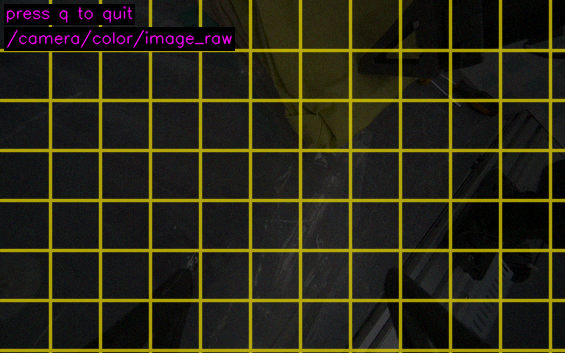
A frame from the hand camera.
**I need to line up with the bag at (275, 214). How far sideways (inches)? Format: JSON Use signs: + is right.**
{"right_in": -0.5}

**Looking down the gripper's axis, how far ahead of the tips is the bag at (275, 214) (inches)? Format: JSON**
{"answer_in": 5.8}

